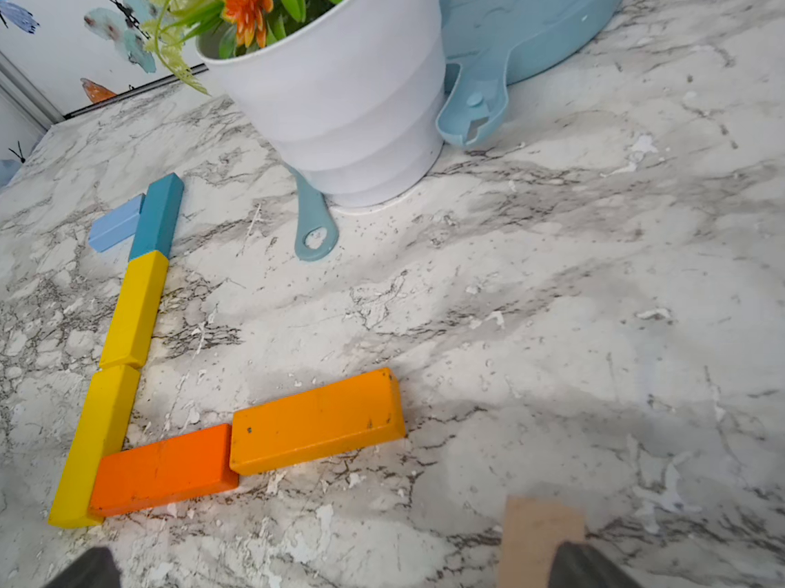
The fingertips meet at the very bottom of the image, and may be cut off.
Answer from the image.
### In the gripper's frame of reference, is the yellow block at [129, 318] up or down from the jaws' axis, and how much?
2.5 inches down

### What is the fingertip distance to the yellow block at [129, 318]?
Roughly 10.9 inches

